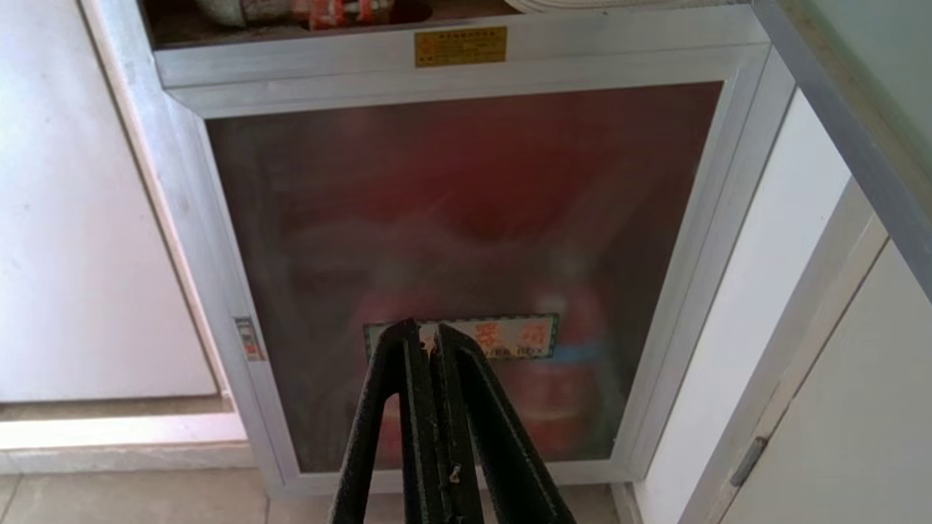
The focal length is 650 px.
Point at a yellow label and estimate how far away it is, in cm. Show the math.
Pixel: (469, 46)
Endpoints: (415, 49), (506, 43)
Apparent span = sqrt((506 - 415)^2 + (49 - 43)^2) = 91 px
True span ≈ 9.2 cm
Depth = focal length * true span / apparent span = 650 * 9.2 / 91 = 65.7 cm
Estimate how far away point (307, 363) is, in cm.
98.3
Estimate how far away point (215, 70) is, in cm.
67.7
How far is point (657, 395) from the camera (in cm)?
102.6
